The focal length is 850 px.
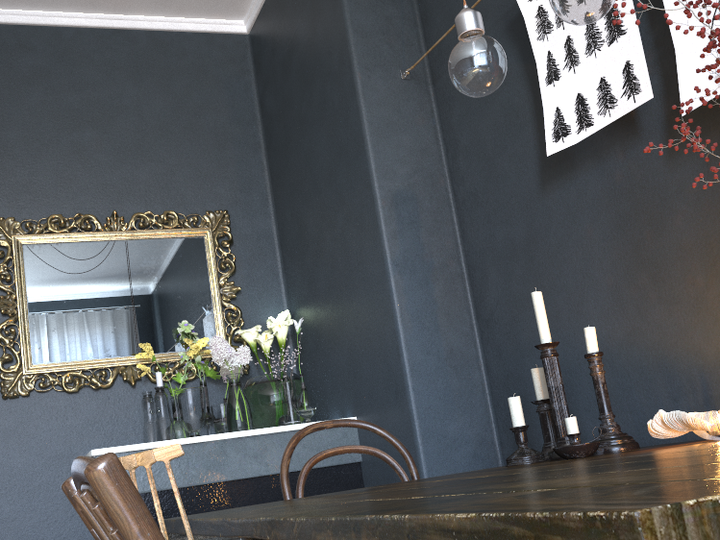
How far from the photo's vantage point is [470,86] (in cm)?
163

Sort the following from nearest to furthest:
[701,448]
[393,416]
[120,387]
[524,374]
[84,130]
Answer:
[701,448] → [524,374] → [393,416] → [120,387] → [84,130]

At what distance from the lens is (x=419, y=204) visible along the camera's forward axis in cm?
305

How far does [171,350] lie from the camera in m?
3.66

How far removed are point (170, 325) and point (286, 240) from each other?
2.15 feet

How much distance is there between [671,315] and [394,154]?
1.24 meters

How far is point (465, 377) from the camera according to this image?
293cm

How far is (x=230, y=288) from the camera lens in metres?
3.82

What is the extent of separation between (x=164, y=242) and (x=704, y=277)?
7.91 ft

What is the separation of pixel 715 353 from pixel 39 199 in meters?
2.79

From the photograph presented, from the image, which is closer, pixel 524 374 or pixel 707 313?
pixel 707 313

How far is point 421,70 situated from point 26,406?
2.06 meters

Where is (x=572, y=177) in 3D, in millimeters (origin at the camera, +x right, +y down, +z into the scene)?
(605, -263, 2490)

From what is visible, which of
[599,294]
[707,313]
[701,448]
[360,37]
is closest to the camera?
[701,448]

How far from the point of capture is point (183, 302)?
3.74m

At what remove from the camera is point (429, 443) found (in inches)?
111

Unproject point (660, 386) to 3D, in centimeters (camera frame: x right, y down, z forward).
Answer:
(76, 30, 220)

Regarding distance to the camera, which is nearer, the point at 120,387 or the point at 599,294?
the point at 599,294

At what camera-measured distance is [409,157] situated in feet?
10.1

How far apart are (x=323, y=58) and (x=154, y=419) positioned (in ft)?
5.32

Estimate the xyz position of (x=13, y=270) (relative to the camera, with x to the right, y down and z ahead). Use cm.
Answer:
(-146, 0, 352)

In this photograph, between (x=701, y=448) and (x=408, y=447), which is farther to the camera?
(x=408, y=447)

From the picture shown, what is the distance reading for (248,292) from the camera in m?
3.89
